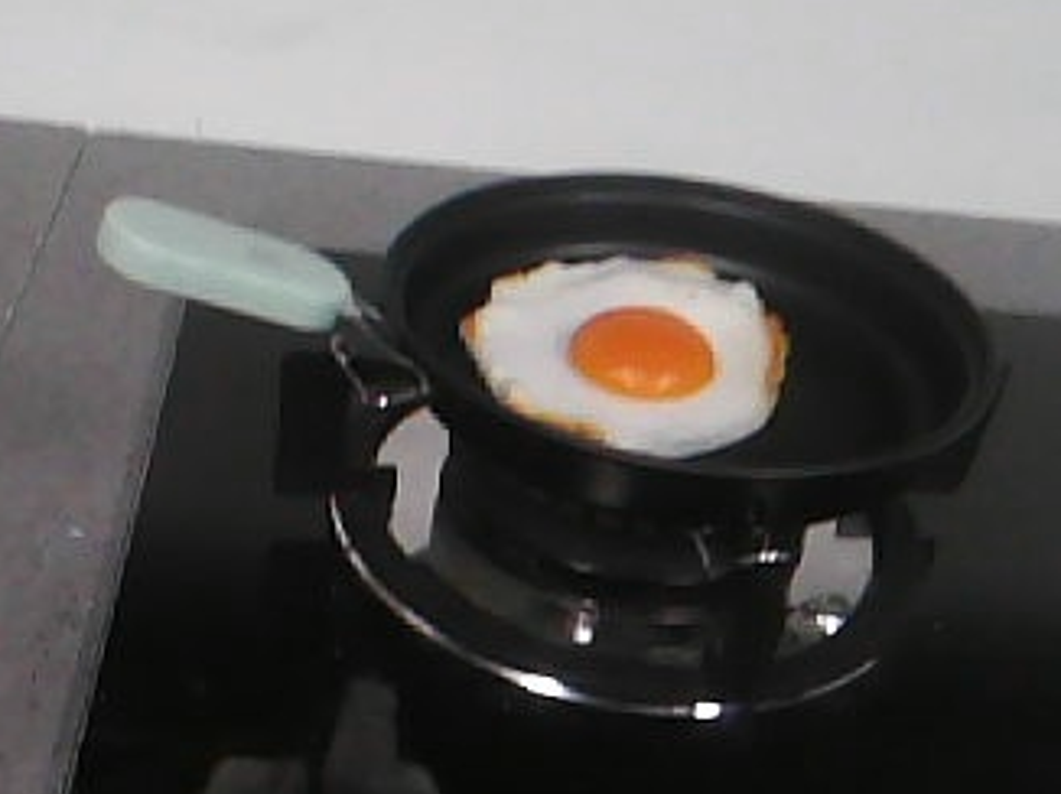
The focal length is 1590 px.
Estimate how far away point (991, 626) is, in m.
0.47
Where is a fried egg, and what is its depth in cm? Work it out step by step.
Location: (636, 356)
Edges: (476, 357), (782, 357)
Apparent span = 782 - 476 = 306 px
Actual span ≈ 8.5 cm
Distance from the camera = focal length × actual span / apparent span = 1590 × 8.5 / 306 = 44.2 cm
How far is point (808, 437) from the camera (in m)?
0.43
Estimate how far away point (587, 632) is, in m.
0.44
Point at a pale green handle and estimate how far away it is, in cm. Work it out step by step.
Location: (180, 252)
Edges: (99, 229), (353, 300)
Apparent span = √((353 - 99)² + (300 - 229)²) = 264 px
Actual span ≈ 6.5 cm
Distance from the camera = focal length × actual span / apparent span = 1590 × 6.5 / 264 = 39.1 cm
